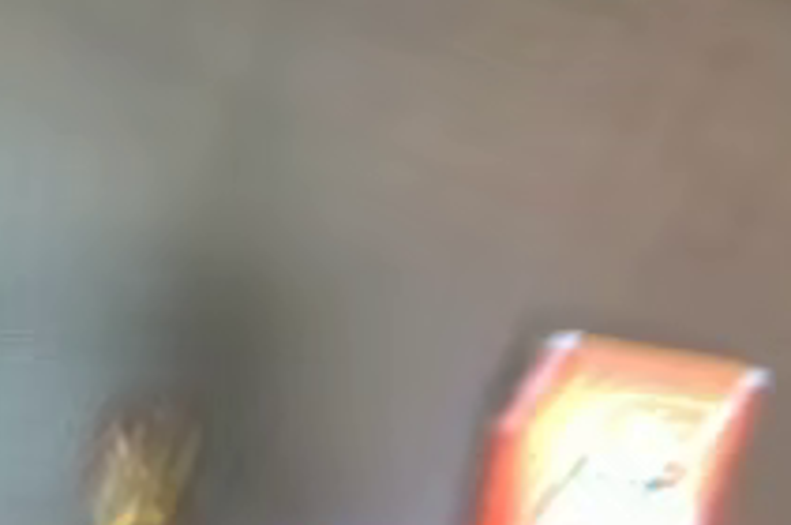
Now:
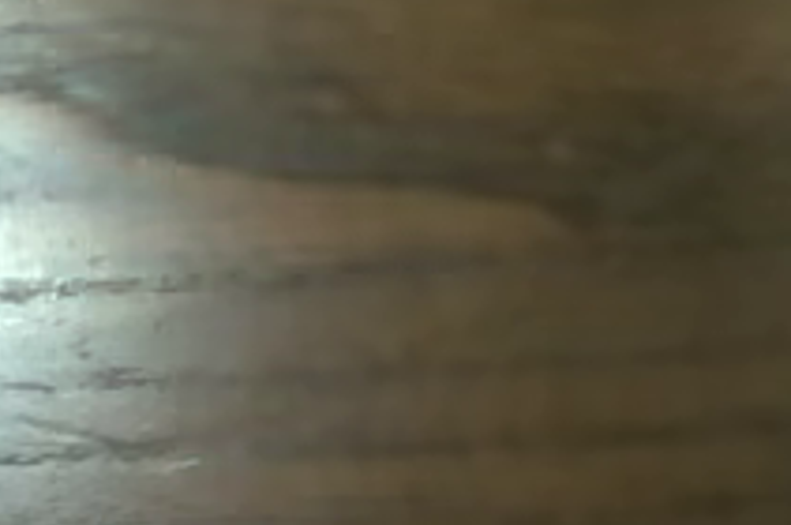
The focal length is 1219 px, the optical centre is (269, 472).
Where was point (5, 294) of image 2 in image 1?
out of view
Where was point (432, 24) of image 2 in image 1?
out of view
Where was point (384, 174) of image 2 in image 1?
out of view
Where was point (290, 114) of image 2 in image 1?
out of view
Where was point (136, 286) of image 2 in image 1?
out of view
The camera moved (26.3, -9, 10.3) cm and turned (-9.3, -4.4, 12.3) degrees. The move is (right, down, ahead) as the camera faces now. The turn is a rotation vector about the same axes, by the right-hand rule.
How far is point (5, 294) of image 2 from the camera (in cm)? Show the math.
Same point in image 1: out of view, so can't triangulate
Depth by eye ≈ 8.5 cm
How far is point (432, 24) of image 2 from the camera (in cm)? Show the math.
Same point in image 1: out of view, so can't triangulate
Depth by eye ≈ 8.2 cm
